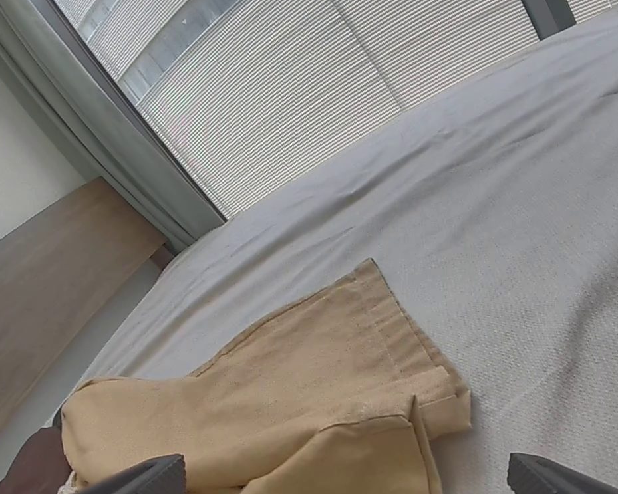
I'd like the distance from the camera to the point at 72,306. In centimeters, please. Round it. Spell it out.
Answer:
One hundred one centimetres
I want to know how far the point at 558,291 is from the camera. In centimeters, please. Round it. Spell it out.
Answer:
Sixteen centimetres
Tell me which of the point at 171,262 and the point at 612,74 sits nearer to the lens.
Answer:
The point at 612,74
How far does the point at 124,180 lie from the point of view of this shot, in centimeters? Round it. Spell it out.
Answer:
One hundred twenty-nine centimetres
